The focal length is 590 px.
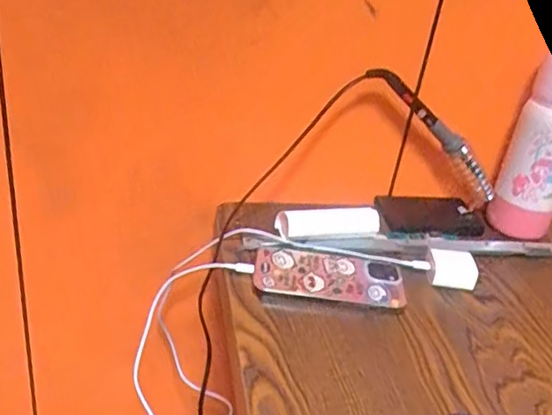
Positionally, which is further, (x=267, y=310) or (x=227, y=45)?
(x=267, y=310)

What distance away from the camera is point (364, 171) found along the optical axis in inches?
25.39

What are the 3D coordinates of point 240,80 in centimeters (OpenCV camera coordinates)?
(-3.3, -11.8, 54.6)

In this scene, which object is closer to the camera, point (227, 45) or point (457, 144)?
point (227, 45)

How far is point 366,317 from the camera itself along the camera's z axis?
0.518 metres

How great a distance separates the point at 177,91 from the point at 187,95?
0.086 ft

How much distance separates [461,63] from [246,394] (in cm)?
38.5

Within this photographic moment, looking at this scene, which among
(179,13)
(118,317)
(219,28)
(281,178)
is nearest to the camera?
(179,13)

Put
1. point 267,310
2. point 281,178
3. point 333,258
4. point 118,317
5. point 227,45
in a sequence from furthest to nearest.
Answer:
point 118,317 > point 281,178 > point 333,258 > point 267,310 > point 227,45

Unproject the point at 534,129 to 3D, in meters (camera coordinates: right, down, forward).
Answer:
(0.261, -0.079, 0.591)

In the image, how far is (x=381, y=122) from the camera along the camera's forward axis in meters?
0.601

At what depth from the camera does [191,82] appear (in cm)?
49.2

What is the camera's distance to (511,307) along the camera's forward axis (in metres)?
0.560

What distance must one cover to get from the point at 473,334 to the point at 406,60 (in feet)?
0.882

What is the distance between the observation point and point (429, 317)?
0.525 metres

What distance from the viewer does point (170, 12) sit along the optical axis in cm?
32.9

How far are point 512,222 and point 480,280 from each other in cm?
11.4

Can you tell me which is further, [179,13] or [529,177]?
[529,177]

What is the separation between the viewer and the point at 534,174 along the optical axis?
0.606 m

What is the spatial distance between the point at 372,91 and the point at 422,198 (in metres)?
0.177

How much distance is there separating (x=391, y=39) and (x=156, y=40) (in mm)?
279

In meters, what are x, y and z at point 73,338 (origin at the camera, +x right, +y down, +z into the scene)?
(-0.314, 0.204, 0.908)

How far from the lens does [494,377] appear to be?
0.482 metres
